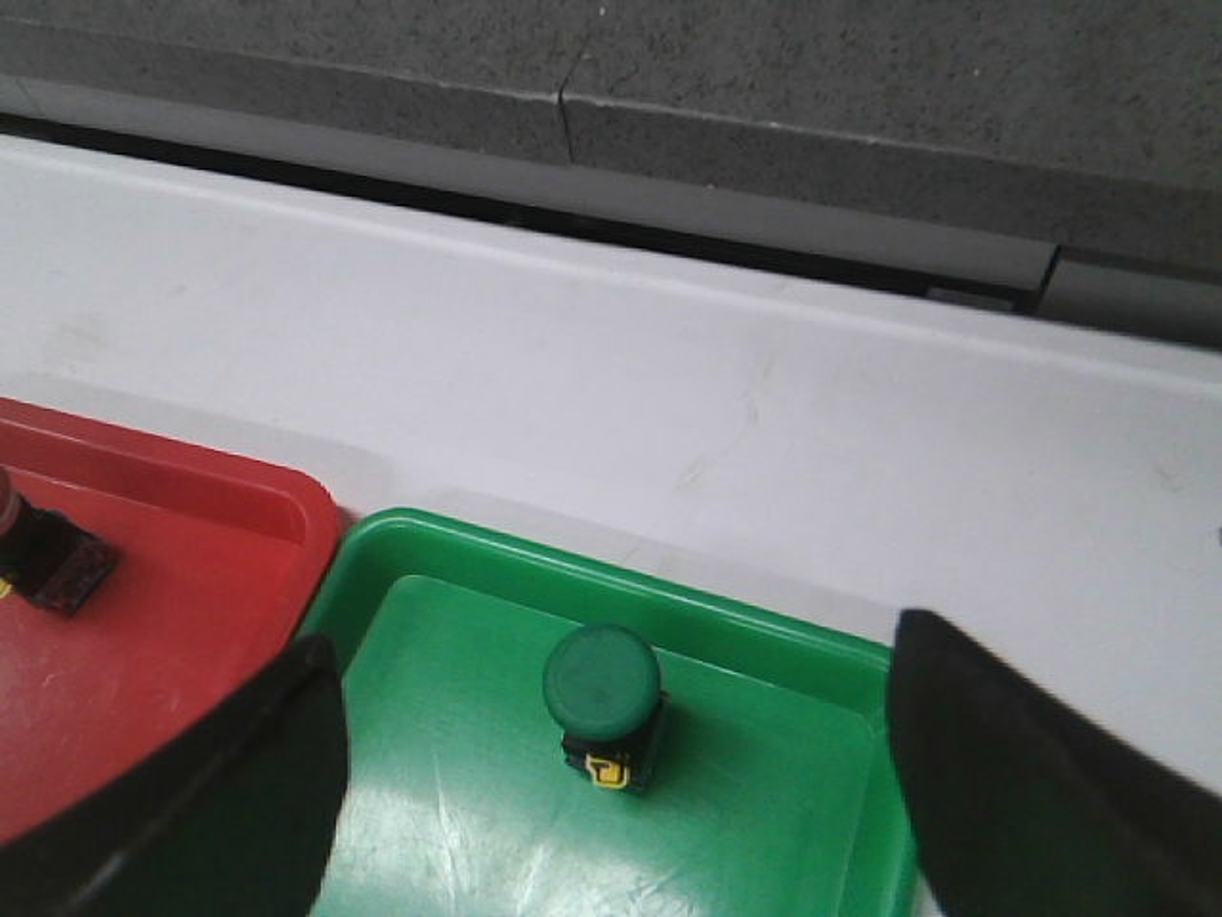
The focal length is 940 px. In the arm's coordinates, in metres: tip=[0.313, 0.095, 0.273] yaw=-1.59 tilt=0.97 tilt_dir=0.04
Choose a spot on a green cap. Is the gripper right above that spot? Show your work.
Green cap: pixel (600, 677)
Going straight down, the gripper lands: below the image
Error right in the image ≈ -0.023 m
Error up in the image ≈ 0.070 m
Image right, in the arm's axes = (cos(yaw), sin(yaw)) = (cos(-1.59), sin(-1.59)) = (-0.019, -1.000)
Image up, in the arm's axes = (-sin(yaw), cos(yaw)) = (1.000, -0.019)
Move = error right × image right + error up × image up = -0.023 × (-0.019, -1.000) + 0.070 × (1.000, -0.019) = (0.070, 0.022) m
Target = tip + move = (0.313, 0.095) + (0.070, 0.022) = (0.383, 0.117) m
Distance to move = √(0.070² + 0.022²) = 0.073 m
Lined up (within 0.02 m)? 0.073 ≥ 0.02, so no
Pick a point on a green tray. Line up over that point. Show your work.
Green tray: pixel (770, 812)
Going straight down, the gripper lands: below the image
Error right in the image ≈ 0.030 m
Error up in the image ≈ 0.046 m
Image right, in the arm's axes = (cos(yaw), sin(yaw)) = (cos(-1.59), sin(-1.59)) = (-0.019, -1.000)
Image up, in the arm's axes = (-sin(yaw), cos(yaw)) = (1.000, -0.019)
Move = error right × image right + error up × image up = 0.030 × (-0.019, -1.000) + 0.046 × (1.000, -0.019) = (0.045, -0.031) m
Target = tip + move = (0.313, 0.095) + (0.045, -0.031) = (0.358, 0.064) m
Distance to move = √(0.045² + (-0.031)²) = 0.055 m
Lined up before the move (within 0.02 m)? 0.055 ≥ 0.02, so no
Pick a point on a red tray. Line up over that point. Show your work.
Red tray: pixel (222, 535)
Going straight down, the gripper lands: below the image
Error right in the image ≈ -0.206 m
Error up in the image ≈ 0.175 m
Image right, in the arm's axes = (cos(yaw), sin(yaw)) = (cos(-1.59), sin(-1.59)) = (-0.019, -1.000)
Image up, in the arm's axes = (-sin(yaw), cos(yaw)) = (1.000, -0.019)
Move = error right × image right + error up × image up = -0.206 × (-0.019, -1.000) + 0.175 × (1.000, -0.019) = (0.179, 0.203) m
Target = tip + move = (0.313, 0.095) + (0.179, 0.203) = (0.492, 0.298) m
Distance to move = √(0.179² + 0.203²) = 0.271 m
Lined up before the move (within 0.02 m)? 0.271 ≥ 0.02, so no
